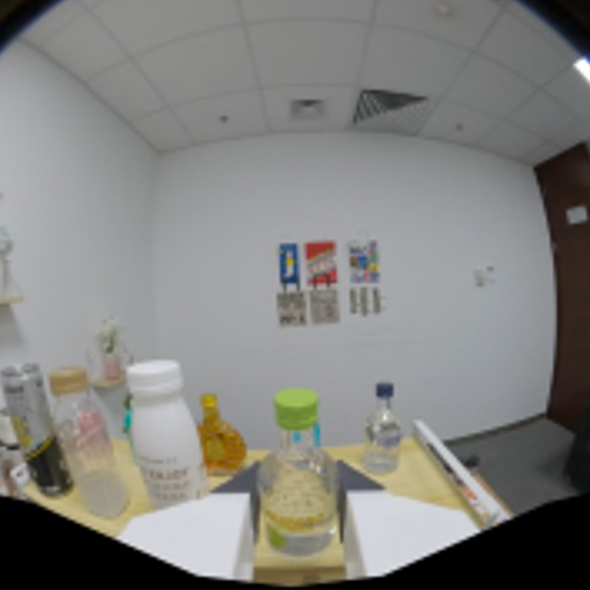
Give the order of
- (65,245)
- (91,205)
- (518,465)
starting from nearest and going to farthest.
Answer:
(65,245) < (91,205) < (518,465)

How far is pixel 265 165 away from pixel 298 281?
3.033 feet

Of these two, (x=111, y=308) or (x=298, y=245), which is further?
(x=298, y=245)

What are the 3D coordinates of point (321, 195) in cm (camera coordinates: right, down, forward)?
(19.2, -72.5, 201.2)

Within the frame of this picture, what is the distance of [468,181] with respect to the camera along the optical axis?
1.994 m

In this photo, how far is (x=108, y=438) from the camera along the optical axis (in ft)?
0.651

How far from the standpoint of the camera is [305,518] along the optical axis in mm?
86

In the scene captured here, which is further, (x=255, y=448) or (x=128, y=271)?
(x=255, y=448)

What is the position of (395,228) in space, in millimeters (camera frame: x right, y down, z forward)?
(719, -494, 1991)

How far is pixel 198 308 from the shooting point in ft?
6.558

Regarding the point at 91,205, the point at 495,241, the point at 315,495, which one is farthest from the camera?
the point at 495,241

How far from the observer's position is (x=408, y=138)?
6.617 feet

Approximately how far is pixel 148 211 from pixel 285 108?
1.240 m

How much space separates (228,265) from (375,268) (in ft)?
3.356

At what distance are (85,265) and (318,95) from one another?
171.5cm

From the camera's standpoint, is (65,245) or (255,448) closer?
(65,245)

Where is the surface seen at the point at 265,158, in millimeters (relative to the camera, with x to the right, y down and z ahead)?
(-220, -1044, 2034)

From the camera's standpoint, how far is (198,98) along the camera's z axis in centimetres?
146.1

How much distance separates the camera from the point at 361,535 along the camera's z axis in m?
0.058

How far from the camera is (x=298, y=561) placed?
0.462 ft

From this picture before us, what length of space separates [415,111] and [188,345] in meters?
2.384

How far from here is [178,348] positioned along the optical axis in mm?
1991

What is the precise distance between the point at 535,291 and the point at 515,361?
2.199 ft
